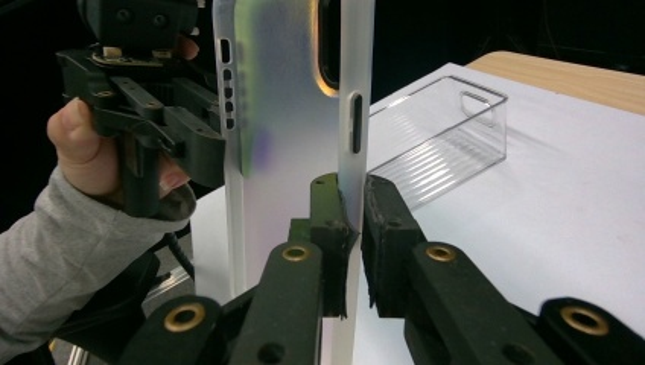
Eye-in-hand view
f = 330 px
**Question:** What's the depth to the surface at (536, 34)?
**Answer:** Somewhere near 126.6 centimeters.

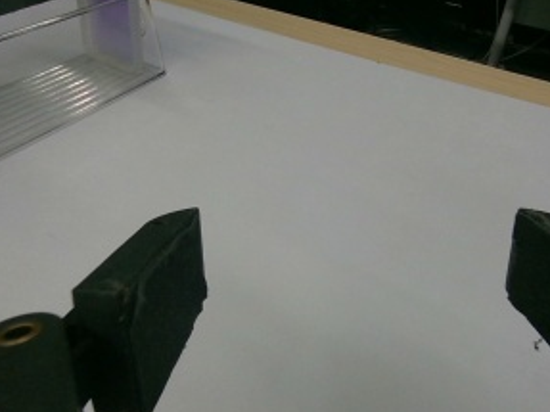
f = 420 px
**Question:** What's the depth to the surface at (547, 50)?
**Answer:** Somewhere near 158.3 centimeters.

